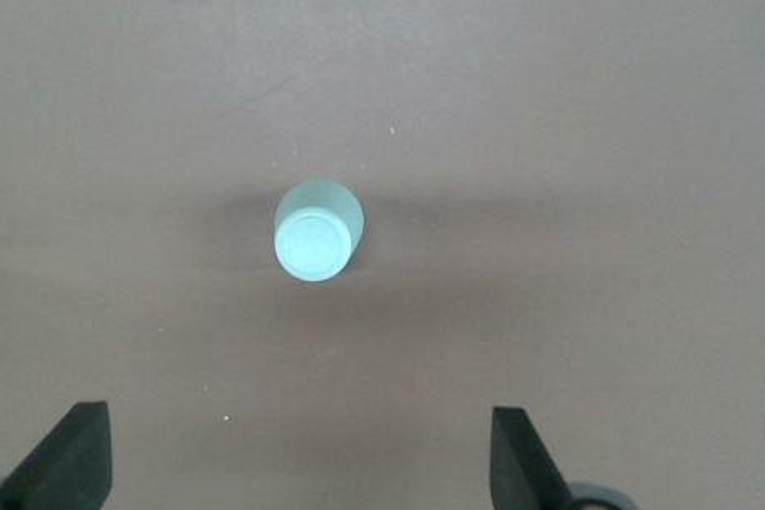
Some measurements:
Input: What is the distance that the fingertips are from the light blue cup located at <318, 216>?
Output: Roughly 30.9 cm.
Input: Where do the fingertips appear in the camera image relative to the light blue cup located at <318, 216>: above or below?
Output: Below.
